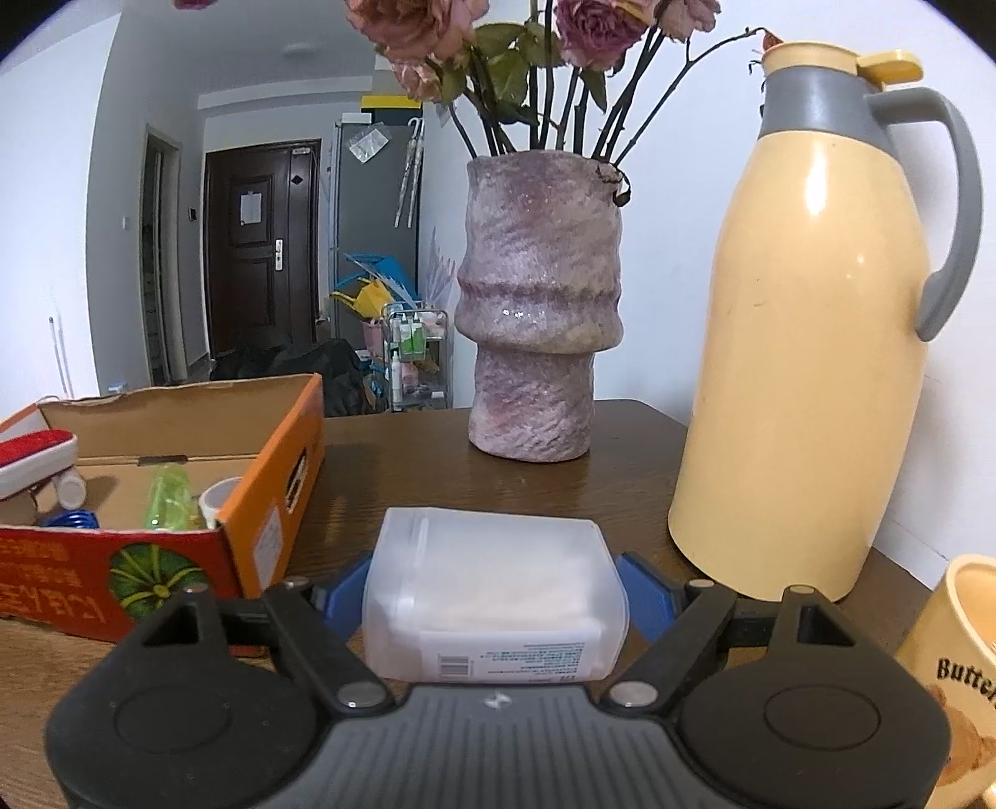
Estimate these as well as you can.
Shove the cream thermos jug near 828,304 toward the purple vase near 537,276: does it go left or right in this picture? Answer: left
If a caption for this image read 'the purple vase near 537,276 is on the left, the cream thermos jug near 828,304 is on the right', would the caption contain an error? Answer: no
